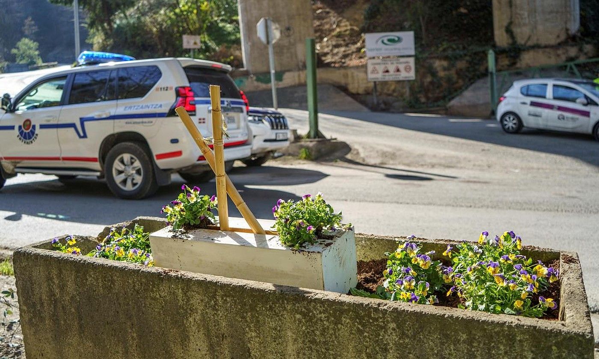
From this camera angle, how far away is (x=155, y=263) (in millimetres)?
3273

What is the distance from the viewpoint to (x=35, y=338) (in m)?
3.29

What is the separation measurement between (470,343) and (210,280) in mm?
1134

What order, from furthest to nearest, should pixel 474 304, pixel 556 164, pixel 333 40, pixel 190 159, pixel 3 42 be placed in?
pixel 333 40
pixel 3 42
pixel 556 164
pixel 190 159
pixel 474 304

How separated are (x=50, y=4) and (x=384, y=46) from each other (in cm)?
1610

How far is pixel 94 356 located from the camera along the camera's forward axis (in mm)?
3080

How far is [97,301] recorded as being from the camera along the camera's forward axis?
9.93 feet

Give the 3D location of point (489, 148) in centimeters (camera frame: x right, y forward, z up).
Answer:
(440, 1418, 72)

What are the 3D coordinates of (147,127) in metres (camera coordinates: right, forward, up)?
(-2.15, 8.65, 0.74)

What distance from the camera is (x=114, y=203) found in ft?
29.0

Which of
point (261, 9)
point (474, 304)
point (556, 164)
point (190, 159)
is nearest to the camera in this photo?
point (474, 304)

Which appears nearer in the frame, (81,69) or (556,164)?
(81,69)

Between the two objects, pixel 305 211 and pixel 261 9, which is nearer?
pixel 305 211

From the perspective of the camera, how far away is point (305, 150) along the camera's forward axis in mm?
14109

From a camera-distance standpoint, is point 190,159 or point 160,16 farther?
point 160,16

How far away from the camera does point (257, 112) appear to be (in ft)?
41.2

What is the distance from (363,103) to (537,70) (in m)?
6.91

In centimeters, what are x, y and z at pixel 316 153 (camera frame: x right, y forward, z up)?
(40, 1416, 60)

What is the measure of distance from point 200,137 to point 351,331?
1.38 m

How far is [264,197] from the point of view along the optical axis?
9.14m

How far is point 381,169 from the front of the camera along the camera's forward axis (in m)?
12.4

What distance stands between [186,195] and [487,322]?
193 centimetres

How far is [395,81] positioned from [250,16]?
280 inches
